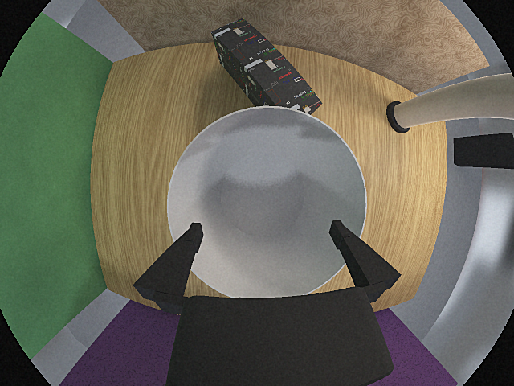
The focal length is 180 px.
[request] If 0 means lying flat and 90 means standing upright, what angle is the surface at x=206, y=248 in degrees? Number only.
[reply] 83
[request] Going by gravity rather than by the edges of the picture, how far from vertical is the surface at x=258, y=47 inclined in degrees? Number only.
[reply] 90
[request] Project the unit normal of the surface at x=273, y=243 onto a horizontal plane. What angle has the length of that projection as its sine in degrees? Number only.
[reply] 74
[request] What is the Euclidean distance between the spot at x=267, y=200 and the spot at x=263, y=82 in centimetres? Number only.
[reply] 21.9
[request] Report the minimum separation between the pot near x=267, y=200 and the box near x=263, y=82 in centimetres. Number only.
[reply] 0.9
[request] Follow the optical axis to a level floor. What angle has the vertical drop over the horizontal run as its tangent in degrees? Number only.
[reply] 83
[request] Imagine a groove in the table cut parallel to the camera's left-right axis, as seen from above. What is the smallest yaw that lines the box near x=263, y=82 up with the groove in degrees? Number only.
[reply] 56
